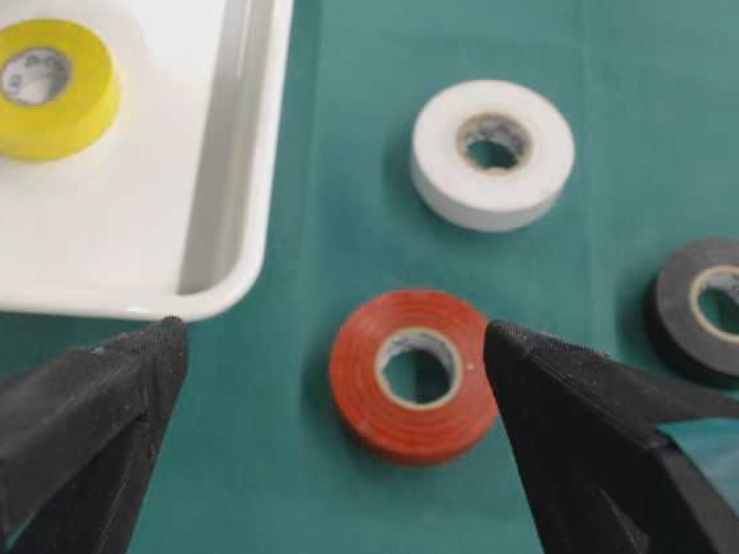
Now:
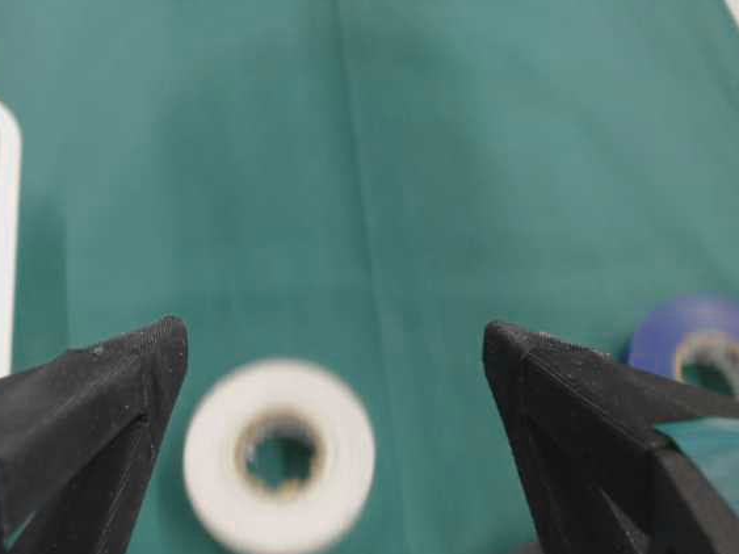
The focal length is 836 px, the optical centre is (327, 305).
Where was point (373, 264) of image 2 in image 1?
[583, 27]
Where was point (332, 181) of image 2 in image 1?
out of view
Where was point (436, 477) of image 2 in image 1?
[619, 193]
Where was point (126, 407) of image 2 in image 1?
on the gripper
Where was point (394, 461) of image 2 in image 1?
[584, 175]
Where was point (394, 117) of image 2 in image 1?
out of view
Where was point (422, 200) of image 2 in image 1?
out of view
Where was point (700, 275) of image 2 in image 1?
out of view
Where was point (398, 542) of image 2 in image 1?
[580, 234]
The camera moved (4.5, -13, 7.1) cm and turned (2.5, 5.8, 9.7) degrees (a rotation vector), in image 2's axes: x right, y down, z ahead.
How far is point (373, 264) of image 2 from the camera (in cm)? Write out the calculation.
Same point in image 1: (583, 27)
Lens distortion: small
With the camera's turn undone = (583, 27) rotated by (-2.5, -5.8, -9.7) degrees = (445, 42)
Disparity in y = 42 - 264 = -222 px
Pixels from centre = 42 - 305 = -263 px
Depth = (focal length * move down - pixels from centre * move ahead) / disparity = (836 * (-13) - (-263) * 7.1) / (-222) = (-10868 - (-1867.3)) / (-222) = -9000.7 / (-222) = 40.5 cm
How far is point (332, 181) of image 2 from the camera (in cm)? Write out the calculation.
Same point in image 1: out of view, so can't triangulate
Depth by eye ≈ 42.5 cm
